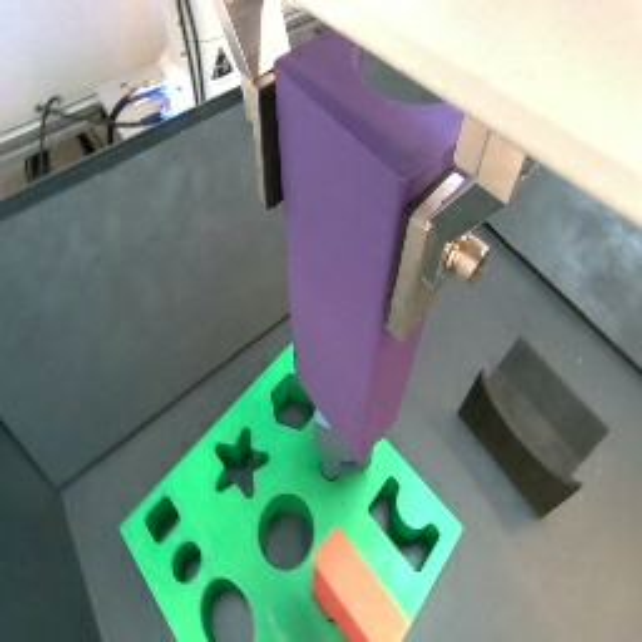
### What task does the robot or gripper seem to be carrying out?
Sorting shapes into matching holes

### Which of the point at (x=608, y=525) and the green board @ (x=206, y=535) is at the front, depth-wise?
the green board @ (x=206, y=535)

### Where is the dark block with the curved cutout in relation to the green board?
It is lying on the grey surface next to the green board, on the right.

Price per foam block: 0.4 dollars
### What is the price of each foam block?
Each foam block costs 0.4 dollars.

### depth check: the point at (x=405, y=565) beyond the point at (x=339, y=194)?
yes

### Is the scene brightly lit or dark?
Brightly lit

